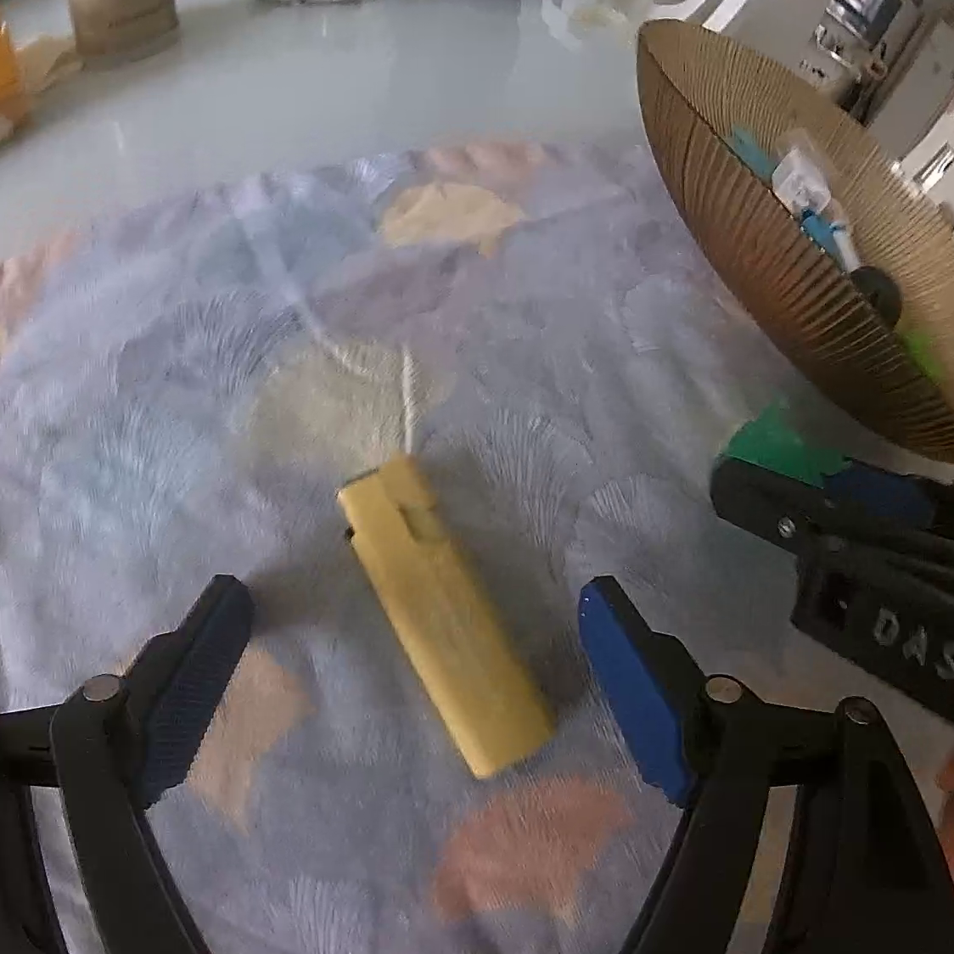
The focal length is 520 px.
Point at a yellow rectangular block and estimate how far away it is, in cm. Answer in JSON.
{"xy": [495, 715], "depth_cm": 10.4}
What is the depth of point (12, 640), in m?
0.10
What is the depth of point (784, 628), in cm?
13.3
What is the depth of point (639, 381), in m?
0.16
